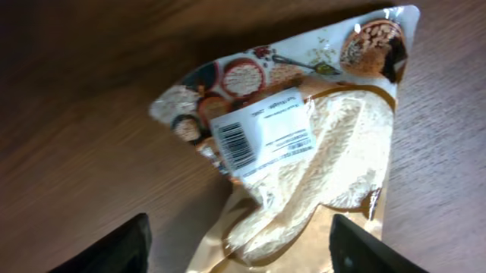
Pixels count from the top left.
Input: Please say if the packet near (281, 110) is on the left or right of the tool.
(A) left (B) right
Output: B
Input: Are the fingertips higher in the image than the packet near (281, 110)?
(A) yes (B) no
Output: B
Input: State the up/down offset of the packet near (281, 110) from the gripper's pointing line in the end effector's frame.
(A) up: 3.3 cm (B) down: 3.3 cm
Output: A
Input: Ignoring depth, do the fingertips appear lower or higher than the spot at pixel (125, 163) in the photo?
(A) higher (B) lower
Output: B
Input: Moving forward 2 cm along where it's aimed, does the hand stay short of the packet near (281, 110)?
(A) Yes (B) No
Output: A
